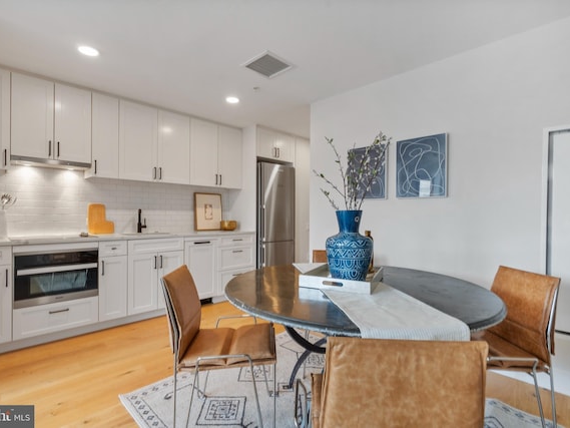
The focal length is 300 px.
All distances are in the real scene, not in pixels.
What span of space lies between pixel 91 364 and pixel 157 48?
2575 mm

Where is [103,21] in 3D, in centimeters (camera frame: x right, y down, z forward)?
(-125, -133, 205)

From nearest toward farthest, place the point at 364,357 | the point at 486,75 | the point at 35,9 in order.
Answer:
the point at 364,357, the point at 35,9, the point at 486,75

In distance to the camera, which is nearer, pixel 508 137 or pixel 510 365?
pixel 510 365

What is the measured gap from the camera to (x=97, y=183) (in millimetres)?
3539

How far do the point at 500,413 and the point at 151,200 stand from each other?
4004 millimetres

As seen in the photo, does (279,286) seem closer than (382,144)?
Yes

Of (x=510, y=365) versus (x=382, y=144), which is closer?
(x=510, y=365)

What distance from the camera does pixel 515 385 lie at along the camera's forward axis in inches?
81.6

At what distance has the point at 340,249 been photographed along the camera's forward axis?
1415 millimetres

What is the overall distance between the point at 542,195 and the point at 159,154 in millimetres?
3781

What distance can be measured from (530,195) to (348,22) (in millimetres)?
1763

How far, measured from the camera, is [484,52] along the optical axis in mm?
2312

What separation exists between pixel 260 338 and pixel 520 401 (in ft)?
5.66

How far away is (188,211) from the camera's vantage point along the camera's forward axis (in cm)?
434

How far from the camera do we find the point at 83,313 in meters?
2.90

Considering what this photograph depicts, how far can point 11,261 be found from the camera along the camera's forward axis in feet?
8.28

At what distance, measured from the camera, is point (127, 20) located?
6.70ft

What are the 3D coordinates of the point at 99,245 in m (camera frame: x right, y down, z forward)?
(-1.88, 0.31, 3.01)

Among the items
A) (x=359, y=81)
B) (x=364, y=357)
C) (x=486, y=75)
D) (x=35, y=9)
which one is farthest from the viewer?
(x=359, y=81)

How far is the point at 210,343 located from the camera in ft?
5.30

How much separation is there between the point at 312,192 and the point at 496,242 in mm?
1844

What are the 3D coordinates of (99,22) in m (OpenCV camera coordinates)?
(-1.28, -1.33, 2.06)
